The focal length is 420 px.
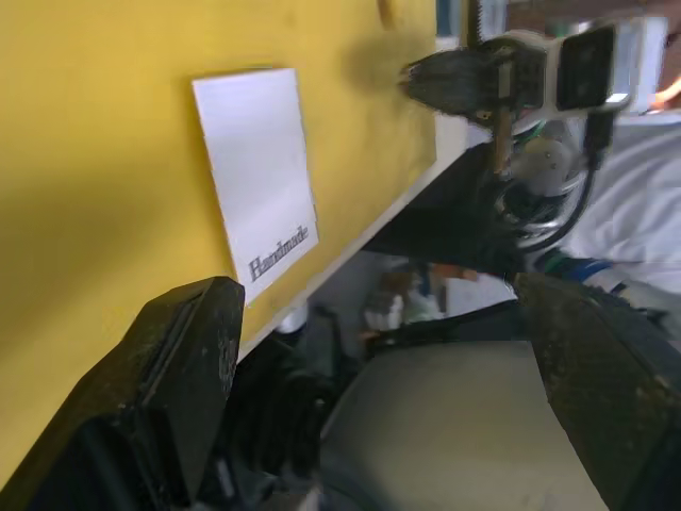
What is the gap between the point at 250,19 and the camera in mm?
163

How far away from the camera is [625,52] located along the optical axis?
0.205 m

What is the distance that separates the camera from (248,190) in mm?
169

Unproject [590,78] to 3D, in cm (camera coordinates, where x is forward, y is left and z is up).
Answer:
(21.9, -13.1, 9.4)

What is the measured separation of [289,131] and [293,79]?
0.023 m

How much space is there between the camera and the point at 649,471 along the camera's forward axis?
0.060 meters

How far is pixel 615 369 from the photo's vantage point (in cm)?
6.6

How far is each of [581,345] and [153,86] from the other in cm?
13.1

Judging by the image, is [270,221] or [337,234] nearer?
[270,221]

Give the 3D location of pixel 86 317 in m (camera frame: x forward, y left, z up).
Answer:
(0.115, 0.070, -0.017)

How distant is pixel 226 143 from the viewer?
15.4cm

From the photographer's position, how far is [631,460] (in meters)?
0.063

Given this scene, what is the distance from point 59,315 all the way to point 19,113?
0.050 m

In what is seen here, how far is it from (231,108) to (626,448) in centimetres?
15.0

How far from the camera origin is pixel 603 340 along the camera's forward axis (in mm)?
69

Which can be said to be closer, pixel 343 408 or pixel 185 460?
pixel 185 460

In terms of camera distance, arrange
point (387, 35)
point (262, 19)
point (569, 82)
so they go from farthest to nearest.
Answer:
1. point (387, 35)
2. point (569, 82)
3. point (262, 19)

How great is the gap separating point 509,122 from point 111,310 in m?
0.232

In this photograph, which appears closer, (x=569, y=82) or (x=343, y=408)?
(x=569, y=82)

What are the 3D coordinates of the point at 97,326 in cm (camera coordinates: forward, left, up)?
(11.8, 6.9, -2.0)

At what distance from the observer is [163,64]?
12.9 centimetres

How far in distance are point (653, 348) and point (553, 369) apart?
0.023 metres

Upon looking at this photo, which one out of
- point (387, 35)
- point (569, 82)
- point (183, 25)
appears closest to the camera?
point (183, 25)
